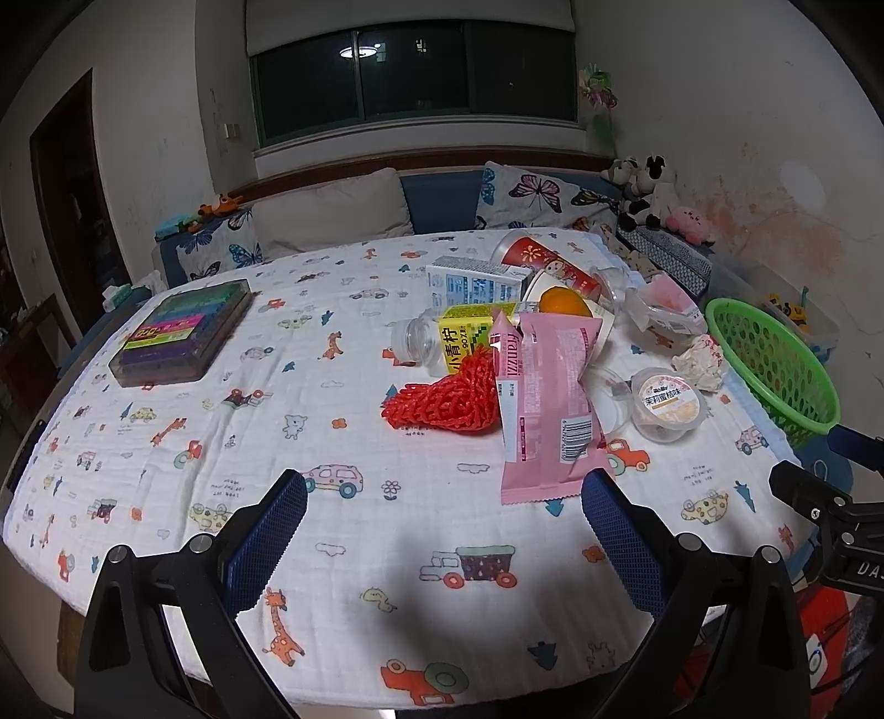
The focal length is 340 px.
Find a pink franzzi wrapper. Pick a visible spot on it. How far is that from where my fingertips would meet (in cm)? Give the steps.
Where the fingertips would meet: pixel (440, 465), depth ≈ 13.1 cm
Pink franzzi wrapper: pixel (553, 435), depth ≈ 20.0 cm
Forward = object depth − fingertip depth = 20.0 − 13.1 = 6.9 cm
Right of the fingertips ≈ 7.0 cm
Down from the fingertips ≈ 0.1 cm
Straight-line distance = √(forward² + right² + down²) = √(6.9² + 7.0² + 0.1²) = 9.8 cm
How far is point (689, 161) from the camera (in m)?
0.907
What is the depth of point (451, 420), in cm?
24.4
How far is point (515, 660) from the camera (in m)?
0.132
